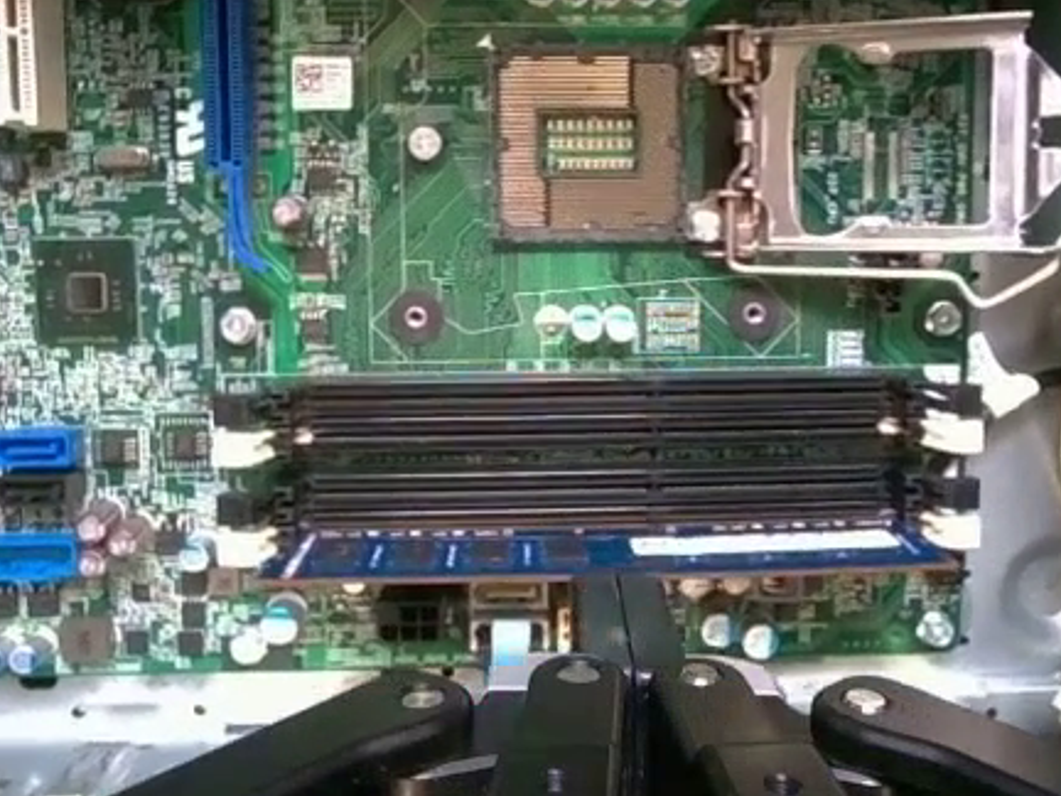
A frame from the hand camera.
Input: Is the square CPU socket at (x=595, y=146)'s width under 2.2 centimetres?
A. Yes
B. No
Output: B.
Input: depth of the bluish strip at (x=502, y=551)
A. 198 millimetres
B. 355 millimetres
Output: A.
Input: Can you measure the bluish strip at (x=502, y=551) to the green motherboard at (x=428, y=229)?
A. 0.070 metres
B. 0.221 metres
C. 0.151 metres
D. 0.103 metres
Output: A.
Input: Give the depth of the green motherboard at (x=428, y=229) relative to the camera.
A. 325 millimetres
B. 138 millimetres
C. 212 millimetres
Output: C.
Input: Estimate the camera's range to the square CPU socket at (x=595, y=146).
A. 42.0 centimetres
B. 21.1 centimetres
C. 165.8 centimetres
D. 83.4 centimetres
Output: B.
